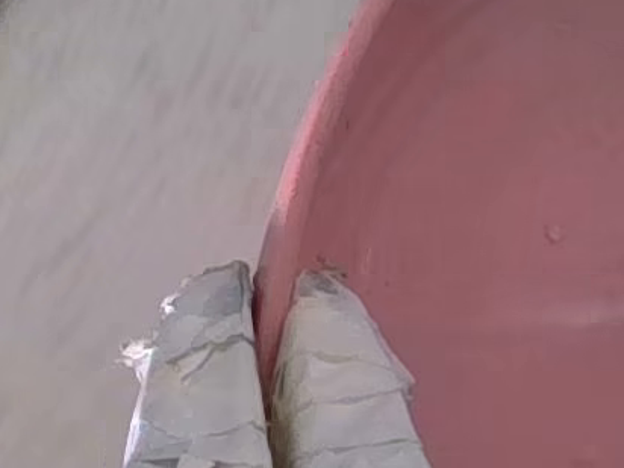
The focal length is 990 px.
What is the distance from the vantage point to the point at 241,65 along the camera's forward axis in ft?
0.753

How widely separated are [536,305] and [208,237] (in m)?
0.080

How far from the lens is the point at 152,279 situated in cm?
22.6

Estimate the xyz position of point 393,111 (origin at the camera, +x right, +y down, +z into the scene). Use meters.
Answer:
(0.011, -0.018, 0.156)

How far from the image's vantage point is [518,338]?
175 millimetres

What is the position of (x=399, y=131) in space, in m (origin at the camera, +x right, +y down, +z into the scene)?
(0.012, -0.015, 0.157)

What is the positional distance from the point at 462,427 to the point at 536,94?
2.19 inches

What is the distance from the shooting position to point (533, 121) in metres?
0.173

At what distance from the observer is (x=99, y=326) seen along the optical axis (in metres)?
0.225

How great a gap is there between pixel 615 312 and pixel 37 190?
0.413 feet

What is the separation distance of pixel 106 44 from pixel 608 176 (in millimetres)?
113

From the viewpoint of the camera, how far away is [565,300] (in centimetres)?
18.0

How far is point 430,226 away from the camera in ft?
0.536

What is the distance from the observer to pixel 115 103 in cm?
22.8

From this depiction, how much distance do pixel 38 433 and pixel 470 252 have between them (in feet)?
0.372

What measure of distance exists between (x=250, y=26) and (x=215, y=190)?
37 millimetres

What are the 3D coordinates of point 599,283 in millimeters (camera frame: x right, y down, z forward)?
(49, 9, 184)

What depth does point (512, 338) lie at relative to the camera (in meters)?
0.174
